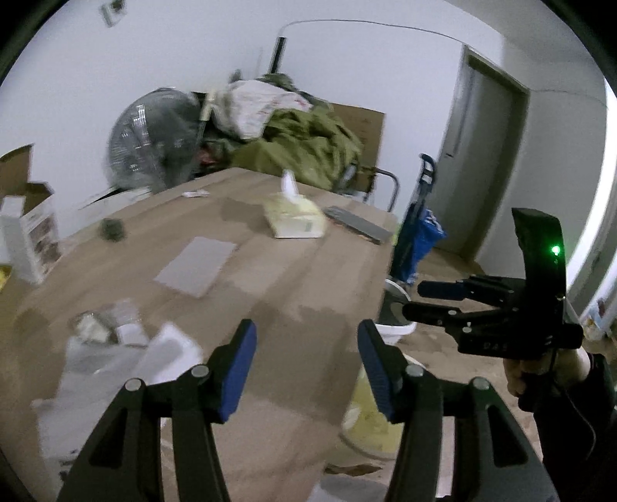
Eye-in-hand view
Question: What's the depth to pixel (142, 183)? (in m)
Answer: Maybe 0.631 meters.

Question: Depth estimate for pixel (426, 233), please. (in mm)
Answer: Estimated at 1231 millimeters.

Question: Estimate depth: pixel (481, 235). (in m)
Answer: 2.104 meters from the camera.

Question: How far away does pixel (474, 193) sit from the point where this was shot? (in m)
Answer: The depth is 2.014 meters.

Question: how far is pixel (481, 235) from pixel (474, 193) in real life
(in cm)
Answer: Straight line: 47.7 centimeters.

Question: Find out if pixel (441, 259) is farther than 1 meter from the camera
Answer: yes

